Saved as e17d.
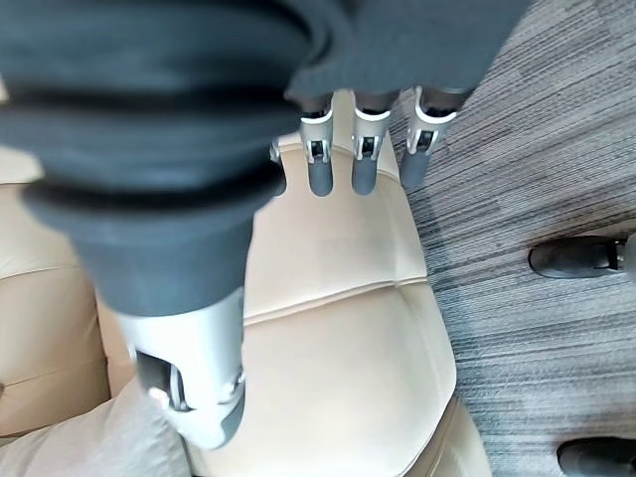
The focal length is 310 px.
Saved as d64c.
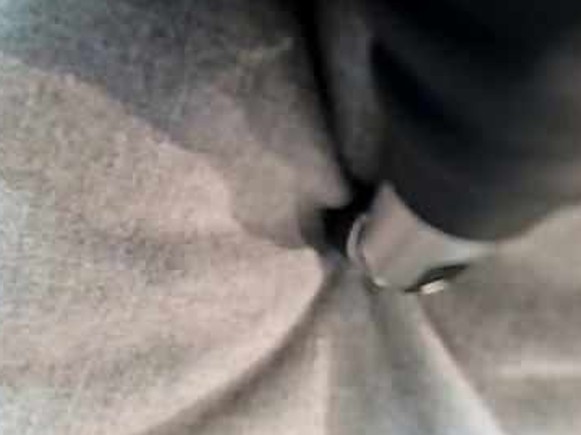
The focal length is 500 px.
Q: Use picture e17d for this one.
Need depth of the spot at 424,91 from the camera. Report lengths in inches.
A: Approx. 4.5 inches
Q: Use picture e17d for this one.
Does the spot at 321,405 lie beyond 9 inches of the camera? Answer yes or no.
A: Yes
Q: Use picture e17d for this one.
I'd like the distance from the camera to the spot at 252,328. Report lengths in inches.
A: Approx. 13.9 inches
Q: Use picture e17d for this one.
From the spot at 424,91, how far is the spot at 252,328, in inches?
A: Approx. 11.7 inches
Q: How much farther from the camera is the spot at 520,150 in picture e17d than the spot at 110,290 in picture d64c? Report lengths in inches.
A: 18.9 inches
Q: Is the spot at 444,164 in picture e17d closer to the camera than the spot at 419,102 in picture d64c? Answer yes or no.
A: No
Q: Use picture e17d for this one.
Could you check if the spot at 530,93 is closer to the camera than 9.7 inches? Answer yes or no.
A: No
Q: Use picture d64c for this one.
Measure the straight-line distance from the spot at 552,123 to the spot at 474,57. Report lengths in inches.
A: Approx. 0.5 inches
